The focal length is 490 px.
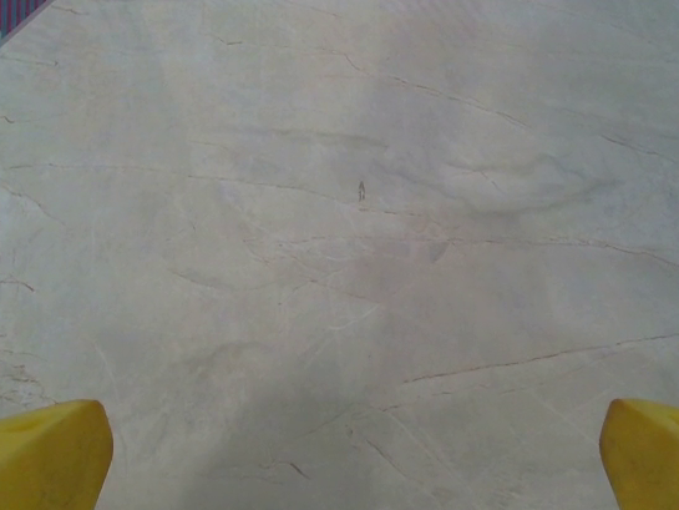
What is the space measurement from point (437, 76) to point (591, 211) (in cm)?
10.7

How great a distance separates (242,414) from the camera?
147 millimetres

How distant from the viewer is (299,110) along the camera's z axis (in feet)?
0.771

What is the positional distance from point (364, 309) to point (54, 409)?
10.0cm

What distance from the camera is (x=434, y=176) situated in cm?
20.4

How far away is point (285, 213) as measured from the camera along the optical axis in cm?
19.5

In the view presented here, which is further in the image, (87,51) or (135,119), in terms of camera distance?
(87,51)

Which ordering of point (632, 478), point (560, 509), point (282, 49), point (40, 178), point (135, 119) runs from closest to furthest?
point (632, 478) → point (560, 509) → point (40, 178) → point (135, 119) → point (282, 49)

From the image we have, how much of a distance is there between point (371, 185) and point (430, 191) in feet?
0.079

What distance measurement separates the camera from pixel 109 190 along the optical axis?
20.6 centimetres

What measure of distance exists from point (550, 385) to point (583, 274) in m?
0.046

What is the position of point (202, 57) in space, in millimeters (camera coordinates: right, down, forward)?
(-75, -108, 266)

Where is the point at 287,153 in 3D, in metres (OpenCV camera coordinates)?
(-0.023, -0.045, 0.216)

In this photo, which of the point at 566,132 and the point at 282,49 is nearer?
the point at 566,132

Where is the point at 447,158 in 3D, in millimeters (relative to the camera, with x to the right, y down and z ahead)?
(47, -42, 210)

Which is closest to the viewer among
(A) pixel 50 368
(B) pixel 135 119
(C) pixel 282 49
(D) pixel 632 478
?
(D) pixel 632 478

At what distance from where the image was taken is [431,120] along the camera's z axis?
227 millimetres

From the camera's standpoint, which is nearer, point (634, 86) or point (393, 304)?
point (393, 304)

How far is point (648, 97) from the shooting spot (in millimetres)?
232

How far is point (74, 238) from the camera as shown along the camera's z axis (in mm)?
191

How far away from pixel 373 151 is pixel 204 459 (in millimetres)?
138

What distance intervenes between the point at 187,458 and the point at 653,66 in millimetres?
282

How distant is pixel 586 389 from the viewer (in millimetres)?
147
